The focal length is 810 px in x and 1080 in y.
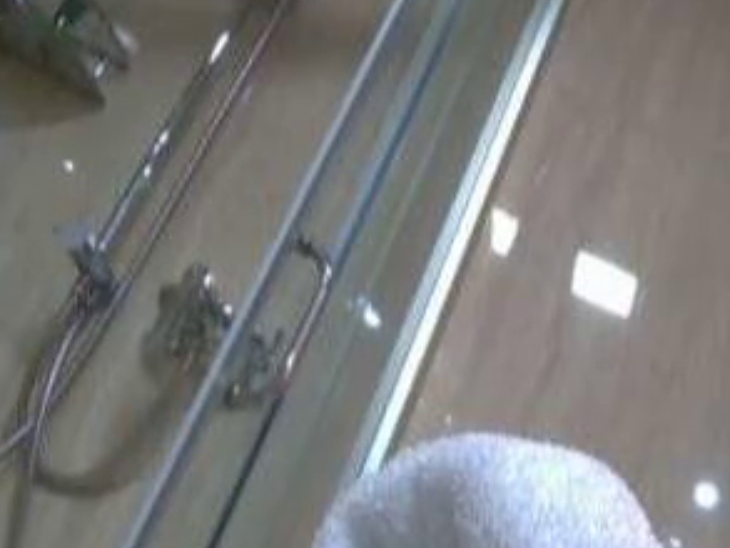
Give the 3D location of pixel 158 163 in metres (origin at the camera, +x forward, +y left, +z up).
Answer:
(1.472, 0.334, 0.134)

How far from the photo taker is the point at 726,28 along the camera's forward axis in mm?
1494

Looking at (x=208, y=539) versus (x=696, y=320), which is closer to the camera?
(x=208, y=539)

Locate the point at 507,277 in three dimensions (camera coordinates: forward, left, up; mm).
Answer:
(1339, -236, -4)

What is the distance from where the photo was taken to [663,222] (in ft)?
4.42

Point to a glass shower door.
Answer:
(387, 297)

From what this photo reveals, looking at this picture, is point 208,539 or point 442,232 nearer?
point 208,539

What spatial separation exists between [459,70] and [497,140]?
285mm

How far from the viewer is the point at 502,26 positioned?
1.30m

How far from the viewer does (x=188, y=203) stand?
1447mm

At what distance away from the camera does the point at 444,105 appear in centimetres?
111.9

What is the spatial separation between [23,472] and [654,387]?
3.111ft

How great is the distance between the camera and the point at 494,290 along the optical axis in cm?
133.3

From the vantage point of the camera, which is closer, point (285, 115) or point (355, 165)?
point (355, 165)

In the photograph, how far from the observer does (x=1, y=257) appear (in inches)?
56.18

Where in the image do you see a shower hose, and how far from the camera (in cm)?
(38, 414), 130.8 cm

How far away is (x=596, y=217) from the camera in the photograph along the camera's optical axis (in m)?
1.36

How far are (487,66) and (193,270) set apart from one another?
501 millimetres

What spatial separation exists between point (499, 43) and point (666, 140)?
1.147 ft
